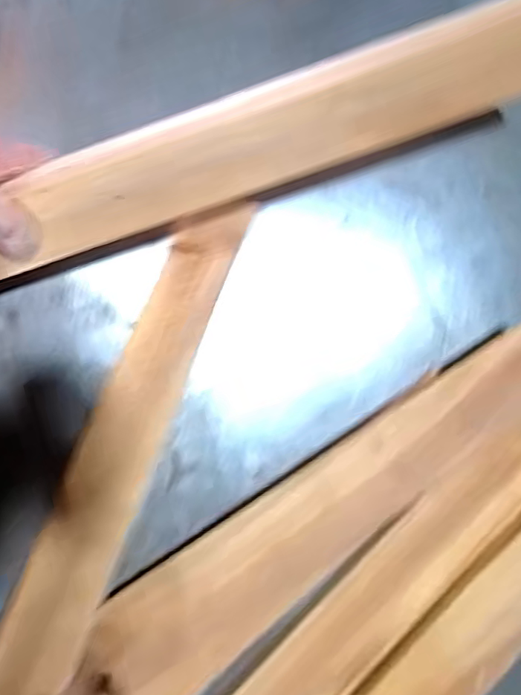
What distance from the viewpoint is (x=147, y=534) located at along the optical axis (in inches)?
18.35

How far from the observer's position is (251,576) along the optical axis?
1.465 feet

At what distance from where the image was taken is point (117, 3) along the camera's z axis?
18.01 inches

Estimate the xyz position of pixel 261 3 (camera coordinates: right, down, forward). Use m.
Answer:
(0.002, -0.321, 0.480)

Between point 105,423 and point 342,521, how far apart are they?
0.622 ft

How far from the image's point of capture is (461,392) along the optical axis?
473 millimetres

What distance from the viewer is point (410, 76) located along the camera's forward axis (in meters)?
0.36

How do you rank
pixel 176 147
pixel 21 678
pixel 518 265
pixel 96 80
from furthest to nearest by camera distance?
pixel 518 265 > pixel 96 80 > pixel 21 678 > pixel 176 147

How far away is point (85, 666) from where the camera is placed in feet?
1.42

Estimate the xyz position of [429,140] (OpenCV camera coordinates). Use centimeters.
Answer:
(14.5, -18.6, 49.7)

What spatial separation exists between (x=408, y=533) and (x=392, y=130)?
302 millimetres

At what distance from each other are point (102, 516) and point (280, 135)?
11.82 inches

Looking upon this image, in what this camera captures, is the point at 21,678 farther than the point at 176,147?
Yes

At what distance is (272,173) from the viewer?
37.5 cm

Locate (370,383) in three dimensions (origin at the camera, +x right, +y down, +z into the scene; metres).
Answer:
(0.086, 0.024, 0.497)

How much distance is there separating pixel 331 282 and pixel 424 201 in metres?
0.11

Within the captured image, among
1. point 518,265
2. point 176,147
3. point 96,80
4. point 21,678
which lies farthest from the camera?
point 518,265

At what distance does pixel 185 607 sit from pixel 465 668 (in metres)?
0.21

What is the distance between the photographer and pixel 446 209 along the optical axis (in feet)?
1.67

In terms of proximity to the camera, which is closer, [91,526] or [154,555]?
[91,526]

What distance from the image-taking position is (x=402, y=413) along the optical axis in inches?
18.81

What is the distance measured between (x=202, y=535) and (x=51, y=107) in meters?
0.39

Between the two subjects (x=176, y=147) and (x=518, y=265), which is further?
(x=518, y=265)
